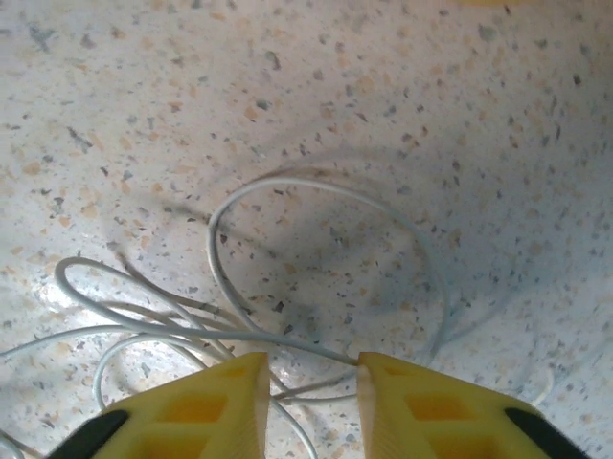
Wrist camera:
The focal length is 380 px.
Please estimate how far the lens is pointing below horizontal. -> 78 deg
